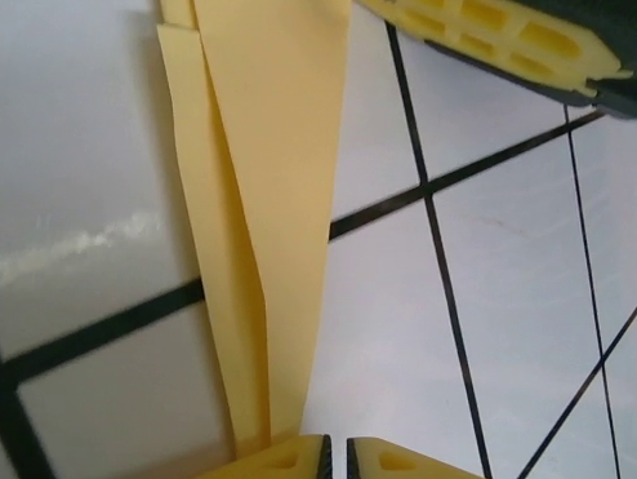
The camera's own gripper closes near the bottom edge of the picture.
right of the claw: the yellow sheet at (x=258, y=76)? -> No
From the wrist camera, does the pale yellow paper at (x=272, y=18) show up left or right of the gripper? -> Left
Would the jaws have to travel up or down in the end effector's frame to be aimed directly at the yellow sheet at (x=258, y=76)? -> Up
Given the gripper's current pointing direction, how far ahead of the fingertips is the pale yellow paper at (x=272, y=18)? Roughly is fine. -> About 4 centimeters
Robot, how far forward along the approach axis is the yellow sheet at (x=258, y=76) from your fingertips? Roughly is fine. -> About 3 centimeters
